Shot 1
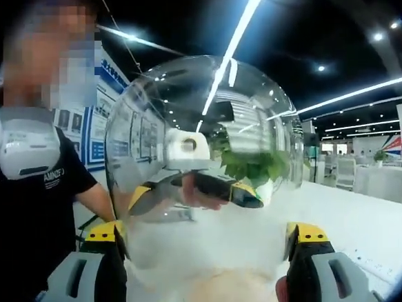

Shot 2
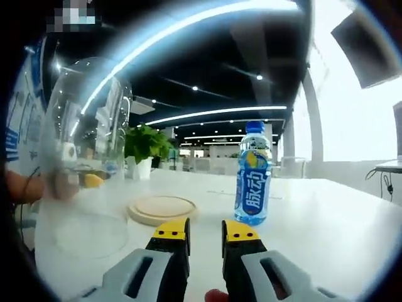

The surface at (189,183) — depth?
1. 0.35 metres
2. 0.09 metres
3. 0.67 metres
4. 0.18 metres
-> 3
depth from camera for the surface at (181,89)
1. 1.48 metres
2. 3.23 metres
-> 2
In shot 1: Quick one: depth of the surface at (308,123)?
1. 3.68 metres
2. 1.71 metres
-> 1
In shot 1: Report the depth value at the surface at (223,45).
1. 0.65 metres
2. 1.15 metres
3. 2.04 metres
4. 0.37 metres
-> 3
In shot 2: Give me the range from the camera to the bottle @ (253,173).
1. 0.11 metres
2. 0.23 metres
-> 2
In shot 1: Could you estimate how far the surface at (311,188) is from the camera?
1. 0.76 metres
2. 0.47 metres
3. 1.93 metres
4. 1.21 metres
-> 1
